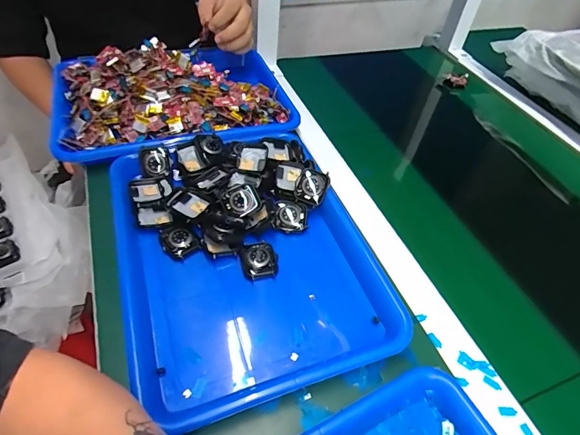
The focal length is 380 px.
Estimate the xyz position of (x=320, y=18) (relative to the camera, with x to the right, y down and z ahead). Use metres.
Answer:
(0.103, -0.684, 1.299)

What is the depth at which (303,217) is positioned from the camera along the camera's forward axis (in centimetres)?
44.4

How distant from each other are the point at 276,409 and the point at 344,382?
0.217 feet

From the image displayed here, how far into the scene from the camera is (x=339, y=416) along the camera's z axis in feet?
0.98

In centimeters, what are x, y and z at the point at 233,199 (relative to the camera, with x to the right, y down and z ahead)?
(-6.2, -2.0, 41.9)

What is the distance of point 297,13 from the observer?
124.7 centimetres

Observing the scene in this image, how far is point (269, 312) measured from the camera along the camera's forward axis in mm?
374

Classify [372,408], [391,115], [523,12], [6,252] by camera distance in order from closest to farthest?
1. [372,408]
2. [6,252]
3. [391,115]
4. [523,12]

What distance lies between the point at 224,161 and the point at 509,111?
2.179ft

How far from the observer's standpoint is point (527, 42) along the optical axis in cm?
67.9

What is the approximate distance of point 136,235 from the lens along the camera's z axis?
0.42 metres

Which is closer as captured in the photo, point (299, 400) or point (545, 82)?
point (299, 400)

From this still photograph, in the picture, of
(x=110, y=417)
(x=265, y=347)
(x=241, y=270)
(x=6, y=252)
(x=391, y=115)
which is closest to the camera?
(x=110, y=417)

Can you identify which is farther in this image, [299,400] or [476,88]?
[476,88]

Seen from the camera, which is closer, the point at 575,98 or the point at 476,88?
the point at 575,98

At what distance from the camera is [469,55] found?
791mm

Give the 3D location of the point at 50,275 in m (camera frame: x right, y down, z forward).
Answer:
(-0.359, 0.088, 0.567)

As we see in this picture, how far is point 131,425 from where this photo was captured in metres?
0.24

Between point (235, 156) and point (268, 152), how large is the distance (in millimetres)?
42

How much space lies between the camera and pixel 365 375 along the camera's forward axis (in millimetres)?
351

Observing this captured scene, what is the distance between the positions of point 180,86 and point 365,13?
1.07m

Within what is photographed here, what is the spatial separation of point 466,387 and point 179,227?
0.33 meters

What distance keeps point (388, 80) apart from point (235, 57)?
0.39m
